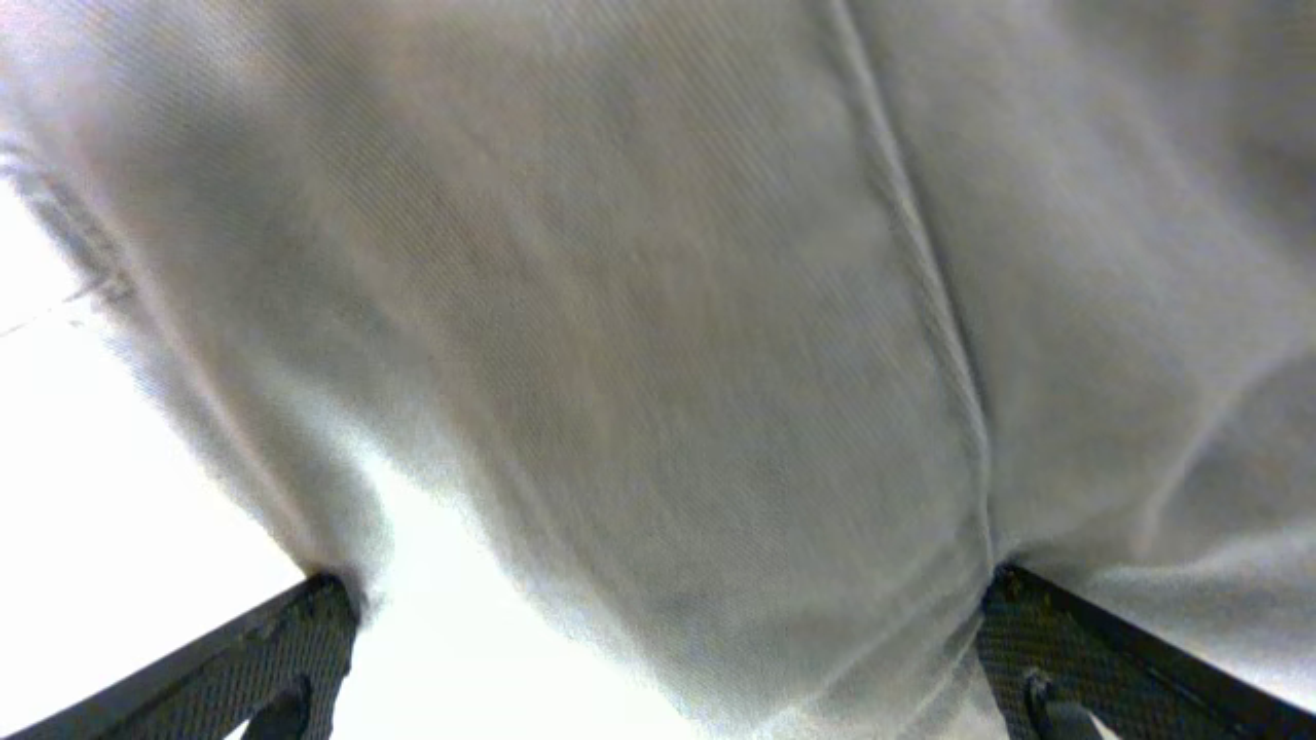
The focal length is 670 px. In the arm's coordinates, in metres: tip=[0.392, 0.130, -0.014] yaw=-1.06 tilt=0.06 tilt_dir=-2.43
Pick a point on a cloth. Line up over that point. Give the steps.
Cloth: at (788, 290)
Going straight down, the gripper lands at: (655, 606)
Offset right in the image ≈ 0.015 m
Offset up in the image ≈ 0.047 m
Image right, in the arm's axes = (cos(yaw), sin(yaw)) = (cos(-1.06), sin(-1.06)) = (0.489, -0.872)
Image up, in the arm's axes = (-sin(yaw), cos(yaw)) = (0.872, 0.489)
Move = offset right * image right + offset up * image up = 0.015 * (0.489, -0.872) + 0.047 * (0.872, 0.489) = (0.048, 0.010) m
Target = tip + move = (0.392, 0.130) + (0.048, 0.010) = (0.440, 0.140) m
Distance to move = sqrt(0.048^2 + 0.010^2) = 0.049 m
Lined up to begin with (within 0.02 m)? 0.049 >= 0.02, so no
